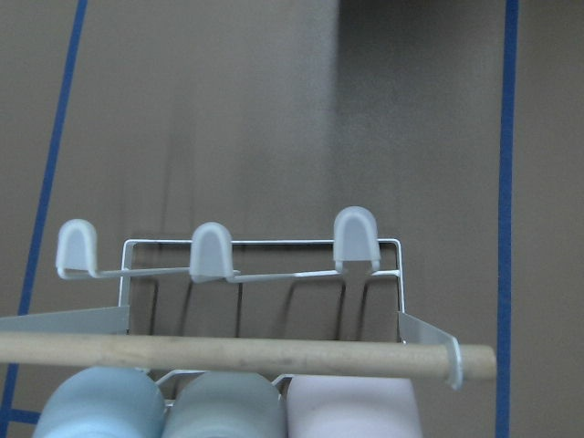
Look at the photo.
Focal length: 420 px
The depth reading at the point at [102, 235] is 0.371 m.
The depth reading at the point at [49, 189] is 0.385 m.
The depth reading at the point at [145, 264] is 0.359 m.
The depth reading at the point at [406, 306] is 0.332 m.
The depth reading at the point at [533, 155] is 0.341 m.
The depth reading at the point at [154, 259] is 0.359 m.
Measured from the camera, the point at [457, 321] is 0.326 m away.
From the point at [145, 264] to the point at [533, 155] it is 0.333 m.
